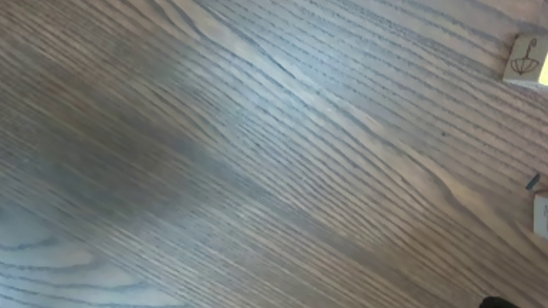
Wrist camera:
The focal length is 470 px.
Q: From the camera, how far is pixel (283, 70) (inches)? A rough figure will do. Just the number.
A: 11
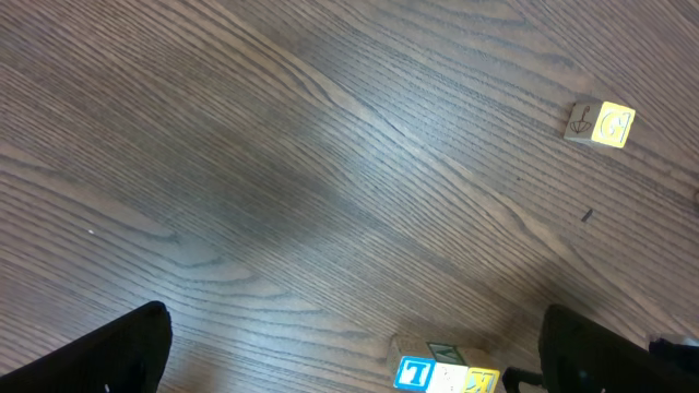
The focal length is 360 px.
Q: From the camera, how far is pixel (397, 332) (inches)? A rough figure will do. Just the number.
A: 12
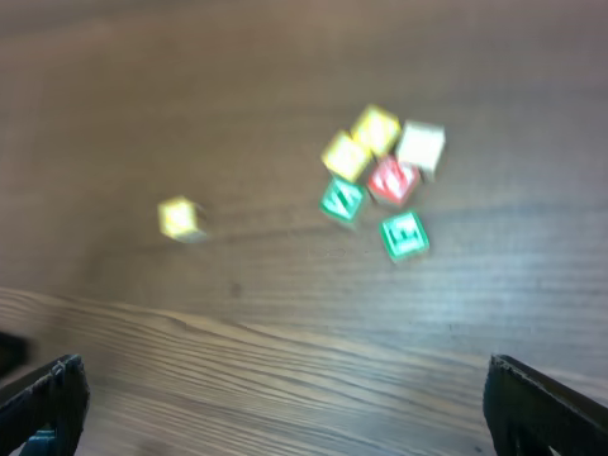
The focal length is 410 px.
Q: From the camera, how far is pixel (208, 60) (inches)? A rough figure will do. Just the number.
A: 18
